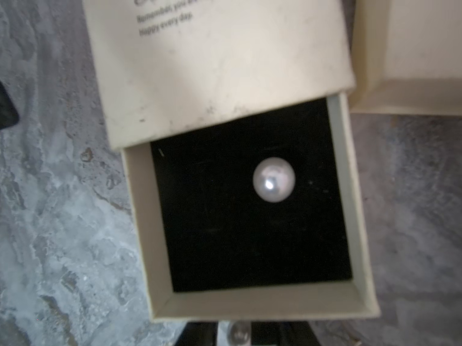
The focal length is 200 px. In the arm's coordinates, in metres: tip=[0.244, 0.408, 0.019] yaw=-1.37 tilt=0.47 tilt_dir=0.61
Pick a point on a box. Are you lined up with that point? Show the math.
Box: pixel (200, 64)
Going straight down, the gripper lands at: (251, 288)
Offset right in the picture ≈ -0.008 m
Offset up in the picture ≈ 0.084 m
Picture right, in the arm's axes = (cos(yaw), sin(yaw)) = (cos(-1.37), sin(-1.37)) = (0.199, -0.980)
Picture up, in the arm's axes = (-sin(yaw), cos(yaw)) = (0.980, 0.199)
Move = offset right · picture right + offset up · picture up = -0.008 · (0.199, -0.980) + 0.084 · (0.980, 0.199) = (0.081, 0.025) m
Goal = tip + move = (0.244, 0.408) + (0.081, 0.025) = (0.325, 0.433) m
Distance to move = √(0.081² + 0.025²) = 0.085 m
Lined up (within 0.02 m)? 0.085 ≥ 0.02, so no
